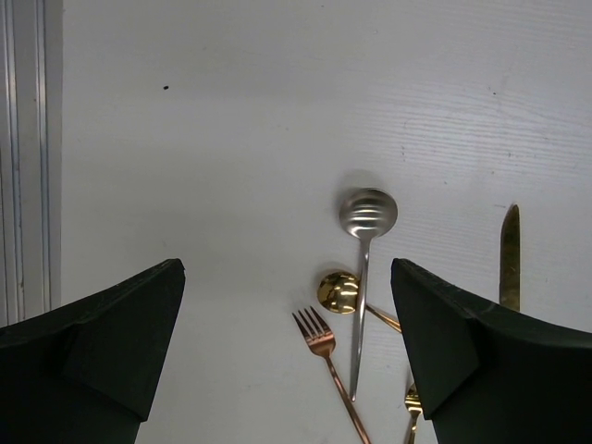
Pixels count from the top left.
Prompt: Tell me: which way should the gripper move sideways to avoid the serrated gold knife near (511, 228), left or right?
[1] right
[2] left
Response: [2] left

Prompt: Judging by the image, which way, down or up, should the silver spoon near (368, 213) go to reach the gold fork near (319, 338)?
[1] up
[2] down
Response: [2] down

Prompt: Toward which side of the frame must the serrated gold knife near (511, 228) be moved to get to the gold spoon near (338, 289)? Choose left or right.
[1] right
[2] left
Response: [2] left

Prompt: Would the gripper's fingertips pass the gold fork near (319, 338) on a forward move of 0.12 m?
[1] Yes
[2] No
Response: [1] Yes

